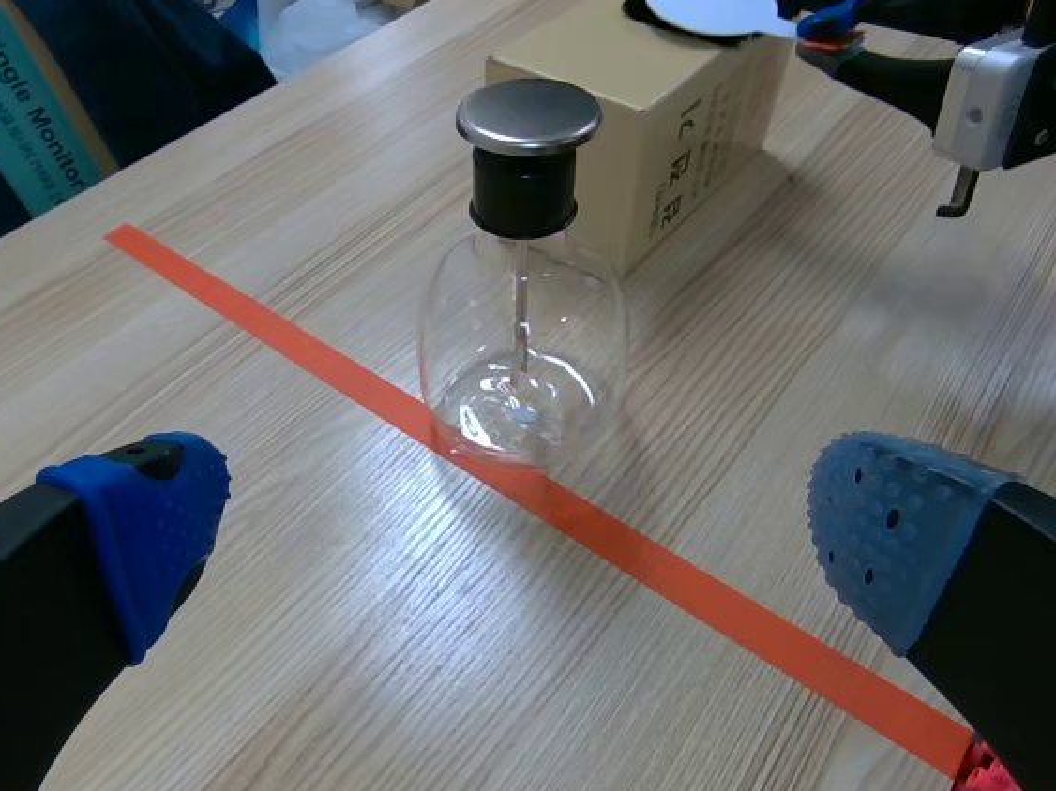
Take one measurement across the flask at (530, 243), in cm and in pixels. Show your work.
True span ≈ 15.9 cm
Edge pixels: (514, 461), (543, 80)
Span in the image = √((543 - 514)² + (461 - 80)²) = 382 px
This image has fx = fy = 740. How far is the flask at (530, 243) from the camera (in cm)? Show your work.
Depth = focal length · true span / span in the image = 740 · 15.9 / 382 = 30.8 cm
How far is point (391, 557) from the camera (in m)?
0.32
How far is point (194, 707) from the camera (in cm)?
28.6
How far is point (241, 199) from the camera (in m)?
0.49
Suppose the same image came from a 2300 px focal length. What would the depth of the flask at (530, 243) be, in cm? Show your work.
Depth = focal length · true span / span in the image = 2300 · 15.9 / 382 = 95.7 cm
